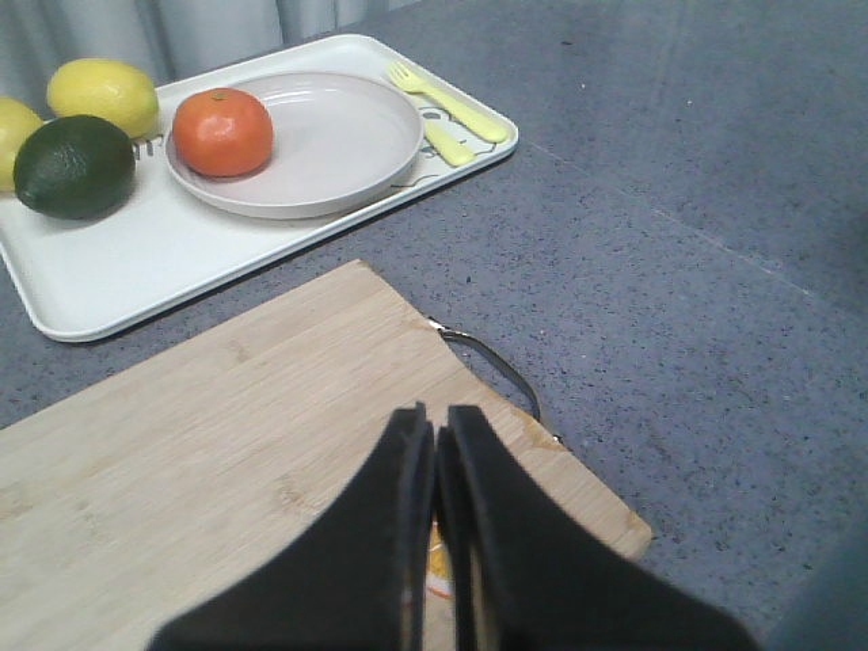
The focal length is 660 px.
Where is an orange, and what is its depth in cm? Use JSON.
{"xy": [221, 125], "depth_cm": 47.4}
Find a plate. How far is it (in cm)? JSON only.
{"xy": [347, 132], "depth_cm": 56.5}
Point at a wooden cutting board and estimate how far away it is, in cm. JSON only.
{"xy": [160, 482], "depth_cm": 31.6}
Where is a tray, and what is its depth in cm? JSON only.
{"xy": [88, 278], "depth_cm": 43.4}
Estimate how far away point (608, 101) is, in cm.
61.0
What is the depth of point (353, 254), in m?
0.458
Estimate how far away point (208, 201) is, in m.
0.467
